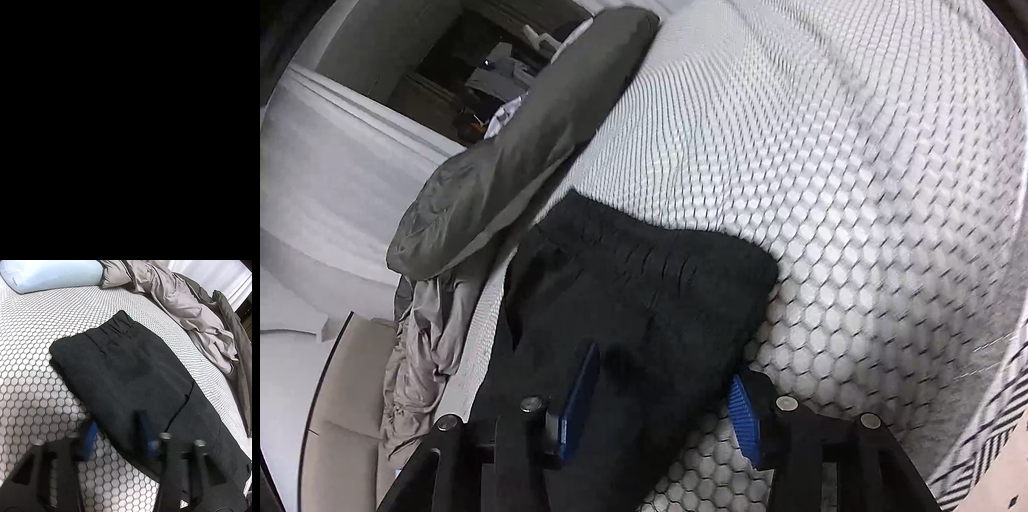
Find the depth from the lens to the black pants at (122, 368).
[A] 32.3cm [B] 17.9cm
[B] 17.9cm

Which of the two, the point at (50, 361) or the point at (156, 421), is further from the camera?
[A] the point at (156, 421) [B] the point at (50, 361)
[A] the point at (156, 421)

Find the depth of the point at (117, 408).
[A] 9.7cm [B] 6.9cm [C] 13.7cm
[C] 13.7cm

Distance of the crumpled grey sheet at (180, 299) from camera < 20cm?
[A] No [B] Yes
[A] No

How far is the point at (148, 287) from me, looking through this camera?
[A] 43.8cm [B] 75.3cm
[A] 43.8cm

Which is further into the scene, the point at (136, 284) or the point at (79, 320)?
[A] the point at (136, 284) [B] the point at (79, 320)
[A] the point at (136, 284)

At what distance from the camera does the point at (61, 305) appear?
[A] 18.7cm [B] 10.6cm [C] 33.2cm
[A] 18.7cm

